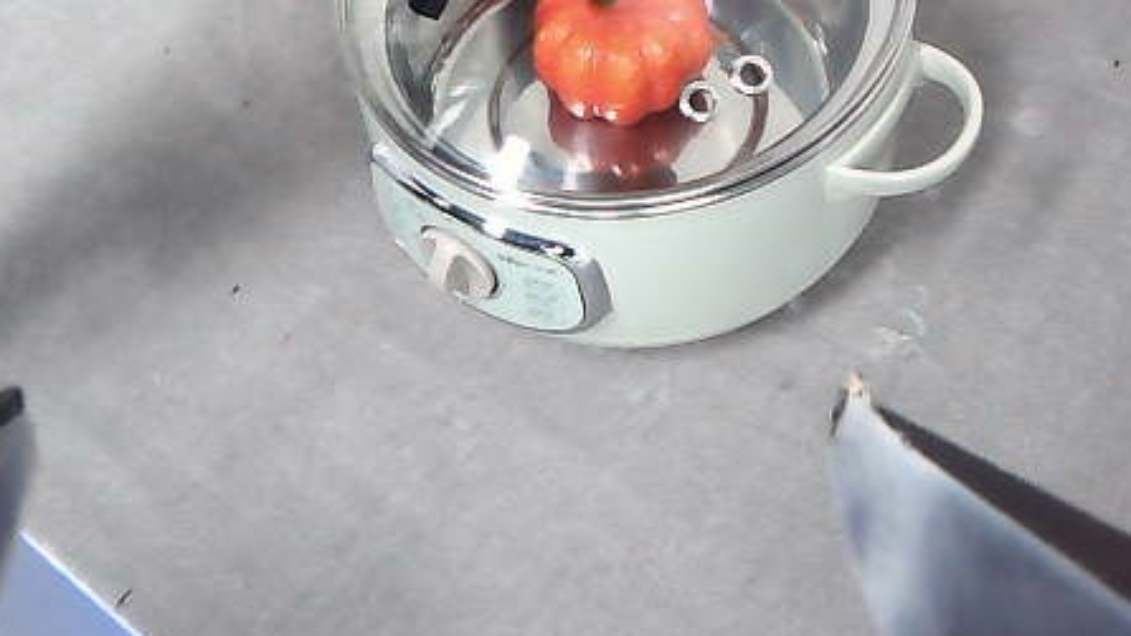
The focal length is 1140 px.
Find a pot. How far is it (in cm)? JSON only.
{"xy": [665, 229], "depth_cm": 43.1}
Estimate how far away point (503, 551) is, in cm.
50.1
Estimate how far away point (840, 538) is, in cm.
47.9
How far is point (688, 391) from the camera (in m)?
0.525
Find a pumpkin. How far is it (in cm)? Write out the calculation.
Pixel: (622, 49)
Opposite edges: (533, 61), (714, 36)
Size in pixels = √((714 − 533)² + (61 − 36)²) = 183 px
Physical size ≈ 8.3 cm
Distance from the camera = focal length × physical size / size in pixels = 1140 × 8.3 / 183 = 51.7 cm
